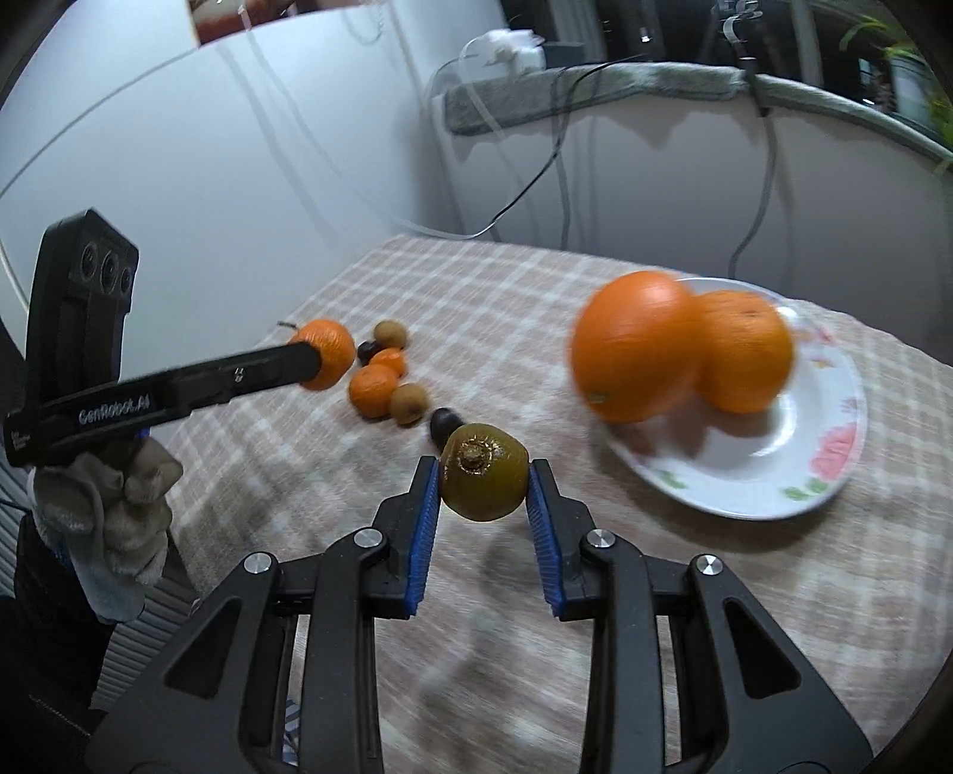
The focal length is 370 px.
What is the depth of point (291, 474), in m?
0.232
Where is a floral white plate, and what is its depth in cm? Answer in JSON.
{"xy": [775, 463], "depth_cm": 14.1}
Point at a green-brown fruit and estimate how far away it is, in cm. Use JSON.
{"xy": [388, 331], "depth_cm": 29.7}
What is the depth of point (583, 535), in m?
0.080
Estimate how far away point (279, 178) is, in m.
0.360
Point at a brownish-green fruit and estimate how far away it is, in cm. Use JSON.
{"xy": [484, 466], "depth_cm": 10.5}
